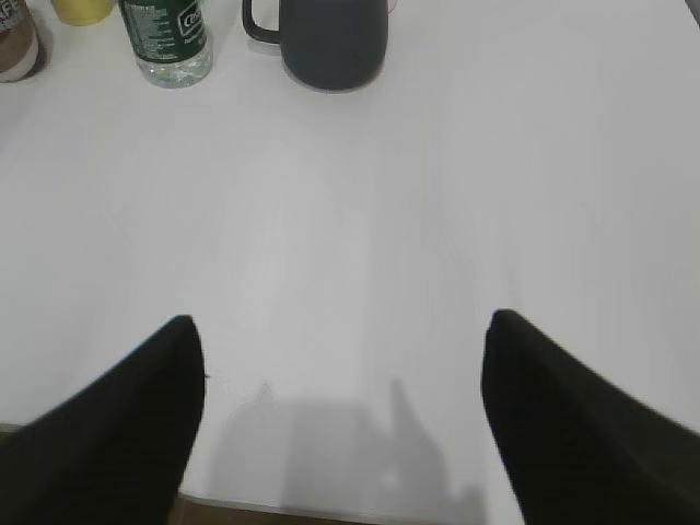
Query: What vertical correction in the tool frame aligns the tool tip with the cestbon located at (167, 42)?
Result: up 4.3 cm
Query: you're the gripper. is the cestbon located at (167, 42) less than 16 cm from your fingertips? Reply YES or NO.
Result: NO
